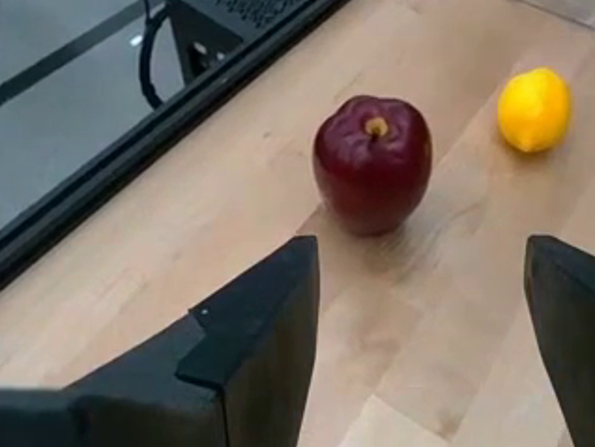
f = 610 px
Q1. If we keep only the pixel columns to the right of the lemon's center, is the dark red apple's center kept?
A1. no

Q2. Is the lemon closer to the image's right edge than to its left edge?
A2. yes

